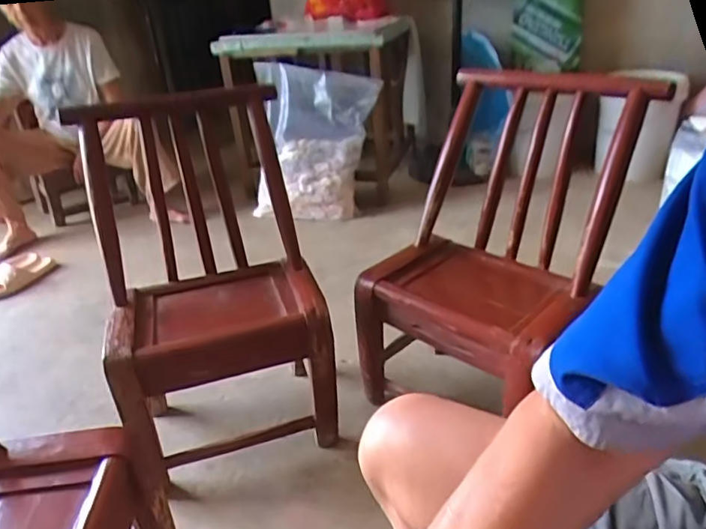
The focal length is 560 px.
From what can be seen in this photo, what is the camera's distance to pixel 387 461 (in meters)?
0.526

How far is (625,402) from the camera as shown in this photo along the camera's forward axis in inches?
12.61

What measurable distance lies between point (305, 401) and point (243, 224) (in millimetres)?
1269

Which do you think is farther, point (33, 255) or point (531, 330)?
point (33, 255)

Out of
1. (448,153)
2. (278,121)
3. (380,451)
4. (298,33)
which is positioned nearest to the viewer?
(380,451)

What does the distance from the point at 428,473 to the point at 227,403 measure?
2.752 feet

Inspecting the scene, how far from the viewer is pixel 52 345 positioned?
61.20 inches

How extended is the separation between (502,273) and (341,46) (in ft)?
3.866

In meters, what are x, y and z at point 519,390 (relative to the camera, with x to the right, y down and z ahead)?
(0.261, 0.197, 0.875)

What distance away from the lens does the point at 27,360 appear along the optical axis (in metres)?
1.515

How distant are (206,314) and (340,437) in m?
0.366

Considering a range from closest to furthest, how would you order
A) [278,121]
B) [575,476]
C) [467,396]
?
[575,476]
[467,396]
[278,121]

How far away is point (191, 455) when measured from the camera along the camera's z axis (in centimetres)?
102.3

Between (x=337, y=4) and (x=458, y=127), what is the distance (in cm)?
90.2

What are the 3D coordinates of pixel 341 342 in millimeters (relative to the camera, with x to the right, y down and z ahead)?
(-34, 238, 1699)

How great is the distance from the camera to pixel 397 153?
234.4 centimetres

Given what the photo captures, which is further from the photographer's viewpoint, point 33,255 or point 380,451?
point 33,255

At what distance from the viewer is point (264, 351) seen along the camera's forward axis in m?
0.956

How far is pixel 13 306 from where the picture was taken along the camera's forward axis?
180.1cm

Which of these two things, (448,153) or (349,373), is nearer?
(448,153)

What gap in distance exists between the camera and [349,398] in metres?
1.209

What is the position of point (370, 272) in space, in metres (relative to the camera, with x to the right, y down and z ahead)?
(0.033, 0.015, 1.067)

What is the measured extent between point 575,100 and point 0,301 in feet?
5.977
